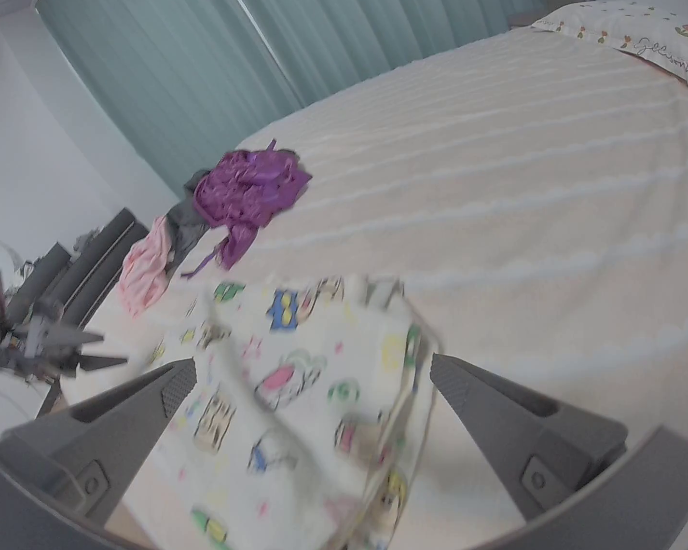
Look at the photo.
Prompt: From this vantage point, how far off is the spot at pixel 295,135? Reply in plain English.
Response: Somewhere near 0.761 m.

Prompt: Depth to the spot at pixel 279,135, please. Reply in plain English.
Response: I'd estimate 0.886 m.

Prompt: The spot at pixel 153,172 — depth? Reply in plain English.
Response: Roughly 1.796 m from the viewpoint.

